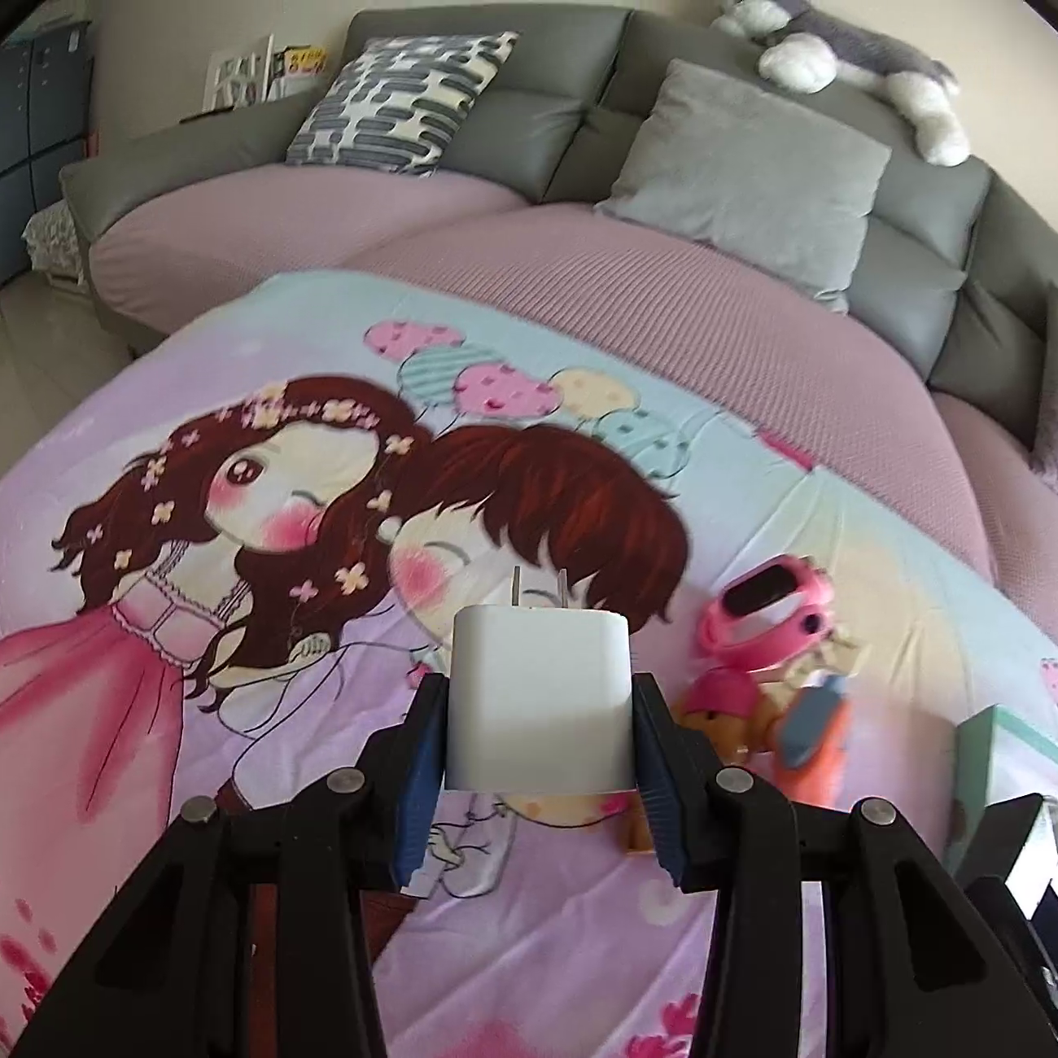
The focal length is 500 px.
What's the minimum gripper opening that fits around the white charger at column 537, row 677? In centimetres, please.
about 3.9 centimetres
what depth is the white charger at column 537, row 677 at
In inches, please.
about 4.0 inches
